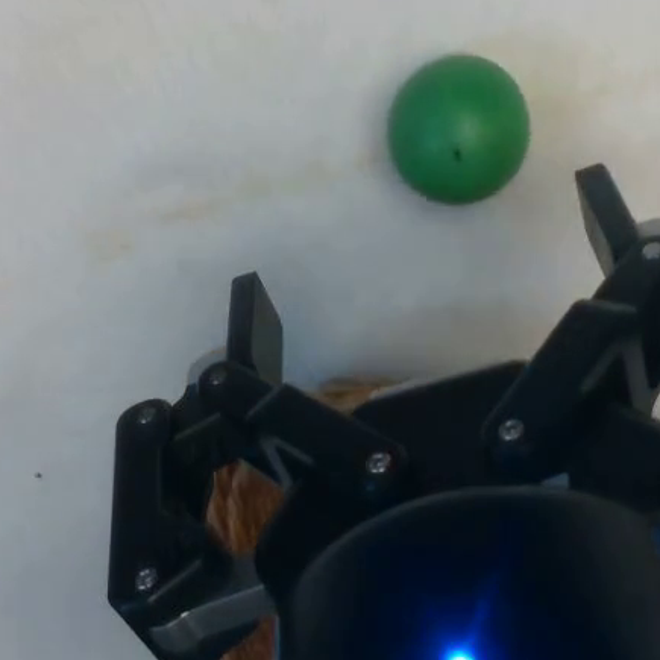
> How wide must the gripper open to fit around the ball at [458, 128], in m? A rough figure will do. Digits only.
0.04
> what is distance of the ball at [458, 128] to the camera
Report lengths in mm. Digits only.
266
